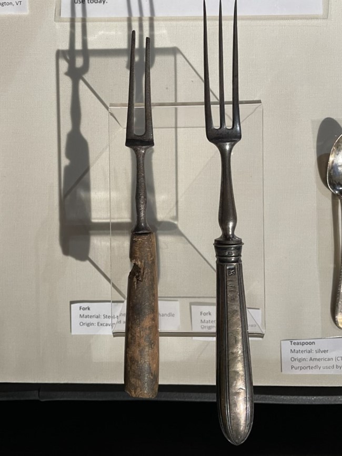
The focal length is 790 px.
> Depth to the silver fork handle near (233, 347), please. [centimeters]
36.4 centimeters
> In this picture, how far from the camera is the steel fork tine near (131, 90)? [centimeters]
38.6 centimeters
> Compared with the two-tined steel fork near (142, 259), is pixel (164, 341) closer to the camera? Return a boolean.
False
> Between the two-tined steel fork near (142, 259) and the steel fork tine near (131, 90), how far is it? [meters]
0.084 meters
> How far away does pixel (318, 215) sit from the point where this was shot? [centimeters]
42.3 centimeters
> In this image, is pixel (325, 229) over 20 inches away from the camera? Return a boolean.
False
